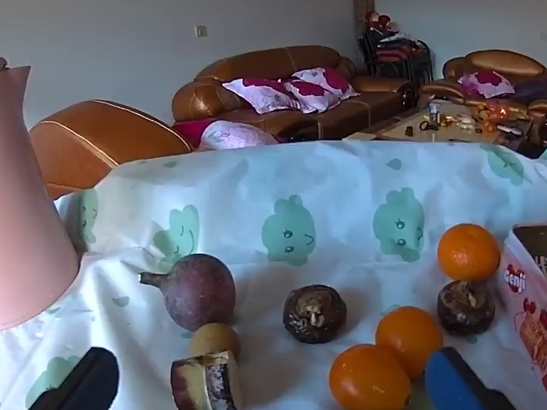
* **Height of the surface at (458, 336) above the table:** 0.0 cm.
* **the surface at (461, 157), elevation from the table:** 6.0 cm.
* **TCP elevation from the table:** 6.5 cm.
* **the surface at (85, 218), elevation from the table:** 2.7 cm.
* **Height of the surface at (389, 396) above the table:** 2.1 cm.
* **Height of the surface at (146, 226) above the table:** 2.1 cm.
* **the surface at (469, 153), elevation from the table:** 6.2 cm.
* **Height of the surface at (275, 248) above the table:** 0.0 cm.
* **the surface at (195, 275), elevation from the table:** 4.0 cm.
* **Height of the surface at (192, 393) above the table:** 2.3 cm.
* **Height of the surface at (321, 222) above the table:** 1.6 cm.
